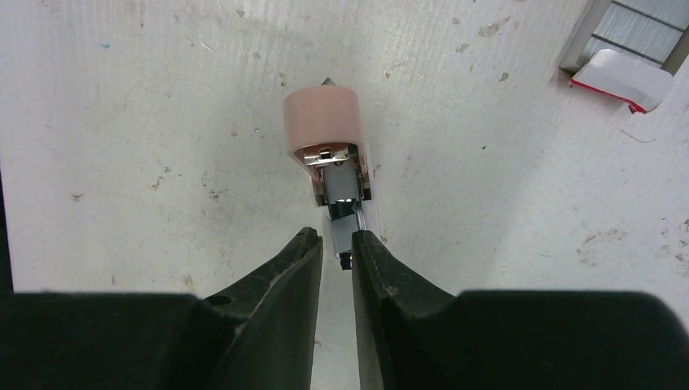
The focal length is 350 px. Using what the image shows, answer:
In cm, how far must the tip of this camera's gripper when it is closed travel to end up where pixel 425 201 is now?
5.2

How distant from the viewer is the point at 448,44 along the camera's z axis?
0.148 meters

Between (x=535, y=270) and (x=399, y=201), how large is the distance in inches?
3.31

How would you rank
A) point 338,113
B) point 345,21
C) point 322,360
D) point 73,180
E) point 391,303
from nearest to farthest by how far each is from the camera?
point 391,303, point 338,113, point 345,21, point 73,180, point 322,360

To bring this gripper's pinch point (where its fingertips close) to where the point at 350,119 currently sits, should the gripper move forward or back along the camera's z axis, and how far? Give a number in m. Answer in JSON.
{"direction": "back", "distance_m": 0.054}

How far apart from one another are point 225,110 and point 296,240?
75 mm

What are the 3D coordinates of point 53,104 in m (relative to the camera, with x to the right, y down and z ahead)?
(-0.134, -0.042, 0.161)

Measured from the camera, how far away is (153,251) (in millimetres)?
187

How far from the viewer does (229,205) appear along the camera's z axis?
17.7cm

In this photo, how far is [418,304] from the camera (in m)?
0.072

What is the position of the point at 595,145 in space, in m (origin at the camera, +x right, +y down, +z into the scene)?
(0.117, -0.022, 0.161)

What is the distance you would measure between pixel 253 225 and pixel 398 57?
0.347ft

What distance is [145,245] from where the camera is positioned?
18.6cm

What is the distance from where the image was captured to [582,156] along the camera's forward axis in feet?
0.536

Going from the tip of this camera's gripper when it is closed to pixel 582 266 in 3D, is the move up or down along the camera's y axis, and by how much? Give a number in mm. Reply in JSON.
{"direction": "down", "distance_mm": 20}

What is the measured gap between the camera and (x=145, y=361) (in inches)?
1.17

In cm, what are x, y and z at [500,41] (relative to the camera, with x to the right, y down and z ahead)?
(6.7, -6.4, 14.7)

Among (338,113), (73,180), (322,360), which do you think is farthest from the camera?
(322,360)

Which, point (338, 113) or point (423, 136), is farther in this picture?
point (423, 136)

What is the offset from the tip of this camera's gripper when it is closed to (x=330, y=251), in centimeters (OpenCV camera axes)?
(-0.3, 1.2, 3.5)

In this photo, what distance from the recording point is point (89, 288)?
19.7 cm

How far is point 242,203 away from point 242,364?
0.130 metres

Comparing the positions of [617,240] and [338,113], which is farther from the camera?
[617,240]

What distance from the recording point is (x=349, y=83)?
0.507 ft

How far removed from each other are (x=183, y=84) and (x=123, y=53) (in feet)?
0.092

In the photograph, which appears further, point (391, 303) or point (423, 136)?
point (423, 136)

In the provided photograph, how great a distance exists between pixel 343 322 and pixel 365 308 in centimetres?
9.9
